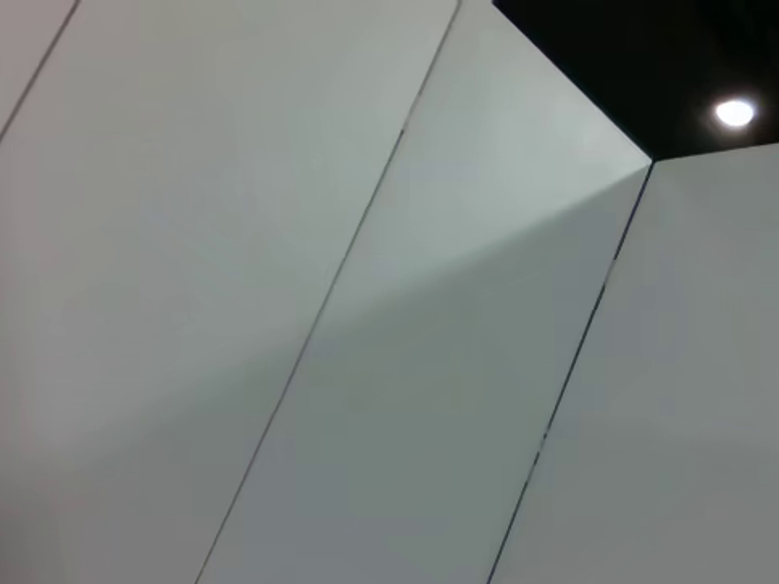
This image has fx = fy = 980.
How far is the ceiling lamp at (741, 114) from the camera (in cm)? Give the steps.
Physical size ≈ 14.3 cm
Endpoints: (713, 114), (757, 114)
Size in the image = 757 - 713 = 44 px
Distance from the camera = focal length · physical size / size in the image = 980 · 14.3 / 44 = 318.5 cm
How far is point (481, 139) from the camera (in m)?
1.183
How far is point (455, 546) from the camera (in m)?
1.186
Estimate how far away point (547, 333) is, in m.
1.255
